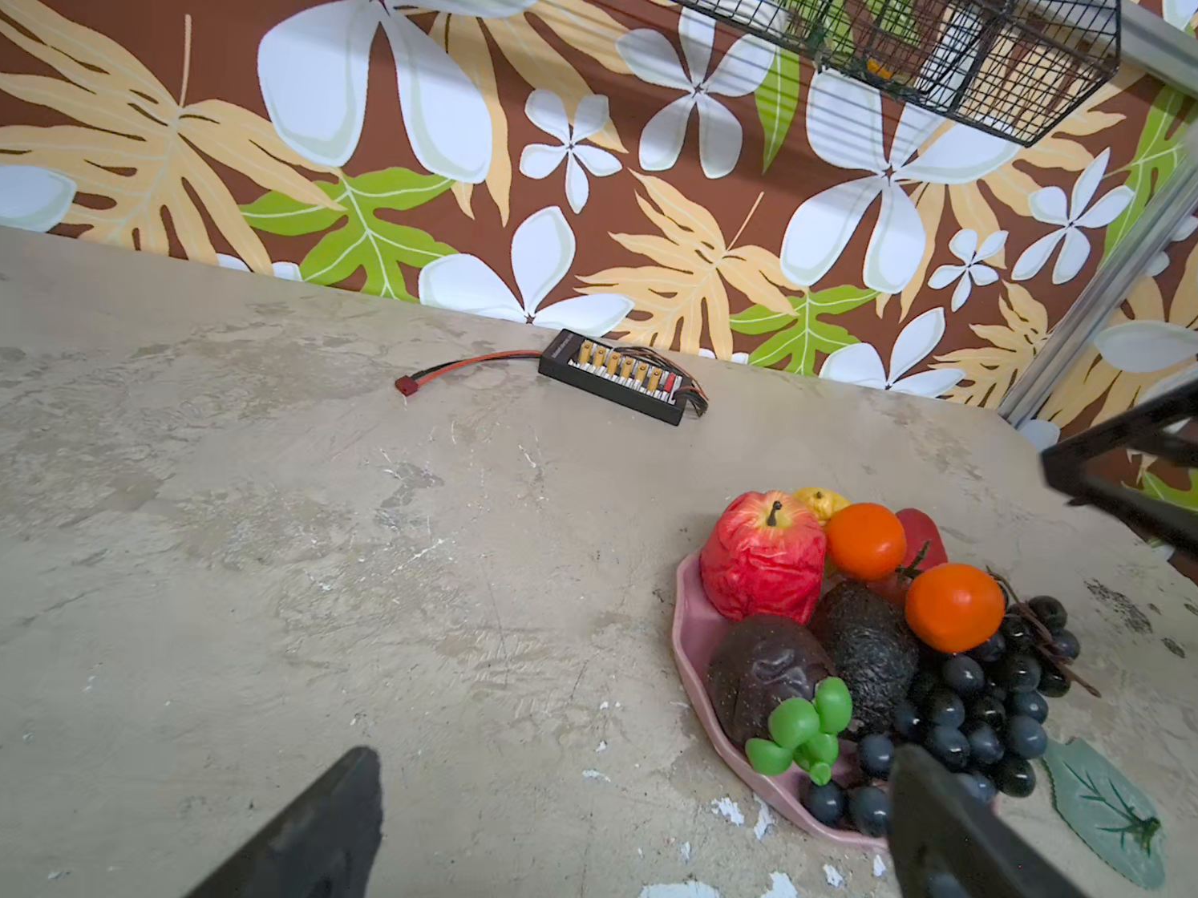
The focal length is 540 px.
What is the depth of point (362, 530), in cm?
31.1
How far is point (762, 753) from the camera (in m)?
0.23
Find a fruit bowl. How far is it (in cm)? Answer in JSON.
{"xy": [699, 626], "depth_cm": 31.2}
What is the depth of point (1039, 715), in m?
0.26
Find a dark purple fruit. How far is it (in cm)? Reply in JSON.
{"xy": [961, 669], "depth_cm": 26.9}
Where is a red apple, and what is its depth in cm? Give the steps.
Position in the image: (763, 552)
Endpoints: (701, 554), (824, 558)
Size in pixels = √((824 - 701)² + (558 - 554)²) = 123 px
Actual size ≈ 6.7 cm
Distance from the camera = focal length × actual size / size in pixels = 540 × 6.7 / 123 = 29.4 cm
